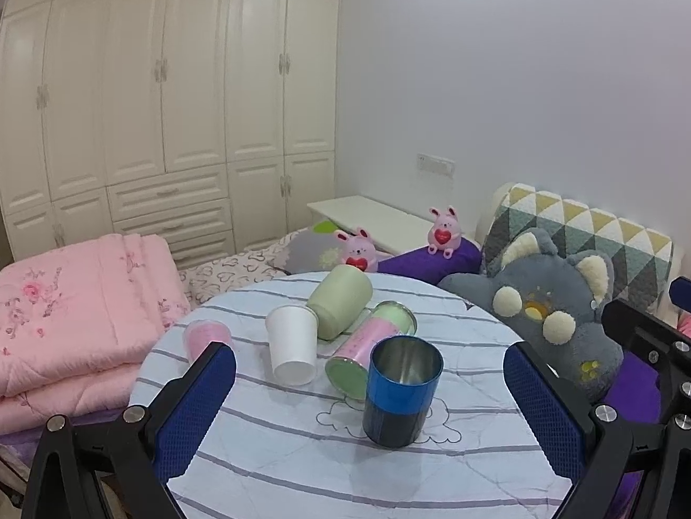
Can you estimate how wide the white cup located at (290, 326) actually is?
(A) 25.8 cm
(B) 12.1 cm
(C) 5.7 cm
C
